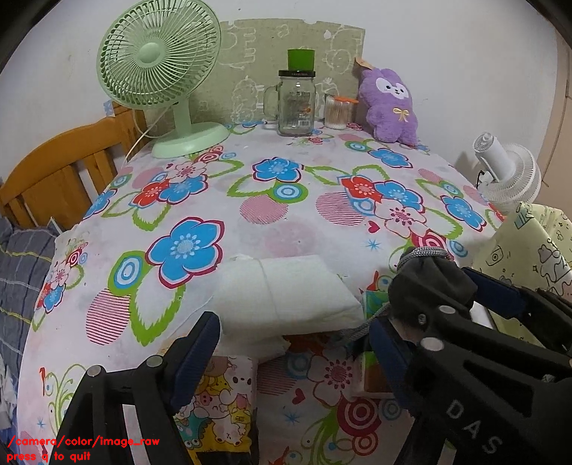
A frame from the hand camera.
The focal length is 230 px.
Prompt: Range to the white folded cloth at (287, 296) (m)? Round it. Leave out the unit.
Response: 0.13

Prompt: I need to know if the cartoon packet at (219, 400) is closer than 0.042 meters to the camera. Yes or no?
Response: No

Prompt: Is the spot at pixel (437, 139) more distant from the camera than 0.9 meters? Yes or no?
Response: No

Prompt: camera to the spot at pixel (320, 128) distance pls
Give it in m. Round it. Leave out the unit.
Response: 0.51

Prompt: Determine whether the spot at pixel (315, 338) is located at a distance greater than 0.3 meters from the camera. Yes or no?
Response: No

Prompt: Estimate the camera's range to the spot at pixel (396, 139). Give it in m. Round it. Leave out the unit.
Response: 0.46

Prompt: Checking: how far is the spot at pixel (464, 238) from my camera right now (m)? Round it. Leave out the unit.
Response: 0.23

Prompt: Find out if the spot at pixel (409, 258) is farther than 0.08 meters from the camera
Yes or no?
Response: Yes

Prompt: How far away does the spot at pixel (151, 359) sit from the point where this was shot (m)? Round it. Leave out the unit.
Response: 0.07

